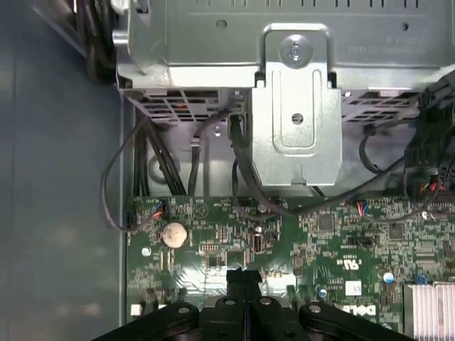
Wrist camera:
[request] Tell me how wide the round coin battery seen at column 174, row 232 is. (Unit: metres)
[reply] 0.022 metres
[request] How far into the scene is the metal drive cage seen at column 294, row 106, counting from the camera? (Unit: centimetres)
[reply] 15.2 centimetres
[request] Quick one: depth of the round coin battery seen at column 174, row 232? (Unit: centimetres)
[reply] 22.5 centimetres
